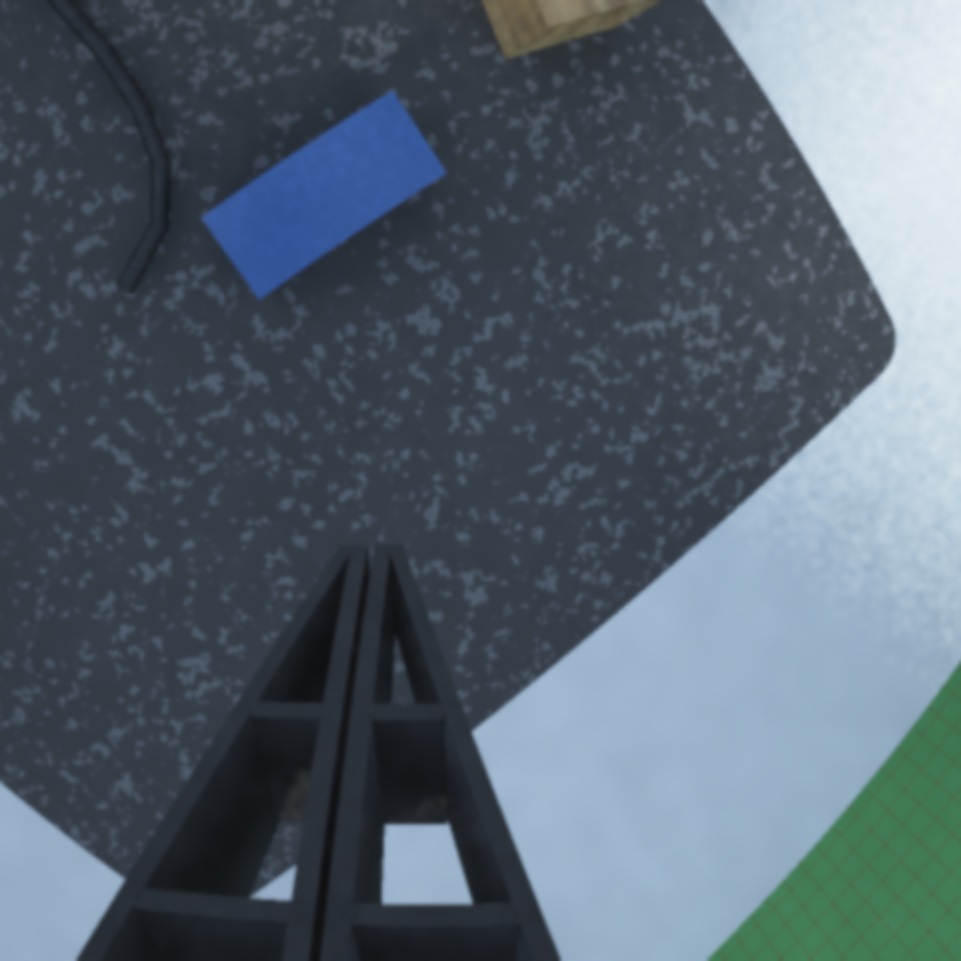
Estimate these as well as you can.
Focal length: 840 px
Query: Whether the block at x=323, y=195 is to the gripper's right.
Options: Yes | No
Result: No
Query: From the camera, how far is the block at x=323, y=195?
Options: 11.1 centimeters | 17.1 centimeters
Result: 17.1 centimeters
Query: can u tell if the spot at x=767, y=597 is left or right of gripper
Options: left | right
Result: right
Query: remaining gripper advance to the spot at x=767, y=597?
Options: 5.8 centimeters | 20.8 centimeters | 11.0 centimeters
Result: 11.0 centimeters
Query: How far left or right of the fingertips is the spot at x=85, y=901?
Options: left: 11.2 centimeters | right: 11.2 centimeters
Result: left: 11.2 centimeters
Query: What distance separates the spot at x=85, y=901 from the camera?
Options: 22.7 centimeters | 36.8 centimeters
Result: 22.7 centimeters
